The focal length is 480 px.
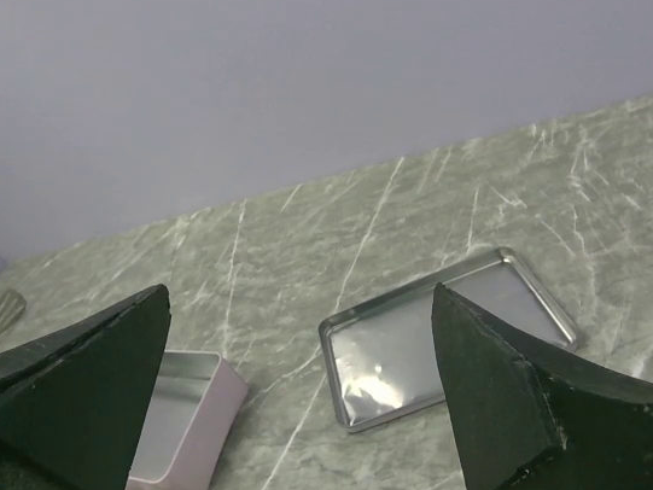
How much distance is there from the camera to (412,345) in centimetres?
40.8

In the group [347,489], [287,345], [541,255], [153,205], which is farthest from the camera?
[153,205]

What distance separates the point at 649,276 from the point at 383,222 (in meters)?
0.261

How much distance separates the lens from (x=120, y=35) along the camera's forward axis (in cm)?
58.3

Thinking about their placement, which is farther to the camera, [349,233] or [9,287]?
[9,287]

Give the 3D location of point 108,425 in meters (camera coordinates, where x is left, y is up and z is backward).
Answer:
(0.050, -0.041, -0.106)

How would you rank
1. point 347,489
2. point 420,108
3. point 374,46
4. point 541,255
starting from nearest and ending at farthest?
point 347,489 < point 541,255 < point 374,46 < point 420,108

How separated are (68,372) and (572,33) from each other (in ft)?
1.908

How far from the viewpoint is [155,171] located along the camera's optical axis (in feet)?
2.354

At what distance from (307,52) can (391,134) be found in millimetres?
149

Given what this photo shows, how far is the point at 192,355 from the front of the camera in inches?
17.13

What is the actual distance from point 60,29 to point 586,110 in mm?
656

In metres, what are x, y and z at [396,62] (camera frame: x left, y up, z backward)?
(-0.082, 0.216, -0.557)

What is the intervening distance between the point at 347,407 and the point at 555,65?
43.8 cm

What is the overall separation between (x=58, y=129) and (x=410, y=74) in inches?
20.52

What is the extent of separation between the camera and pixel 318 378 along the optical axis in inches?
16.55

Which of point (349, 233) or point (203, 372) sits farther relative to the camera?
point (349, 233)

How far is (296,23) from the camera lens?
54.3 cm

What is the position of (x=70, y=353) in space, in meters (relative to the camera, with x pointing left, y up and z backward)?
(0.050, -0.021, -0.091)

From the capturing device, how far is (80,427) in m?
0.094

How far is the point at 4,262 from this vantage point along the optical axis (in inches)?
35.86

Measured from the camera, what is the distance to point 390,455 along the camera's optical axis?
0.345m
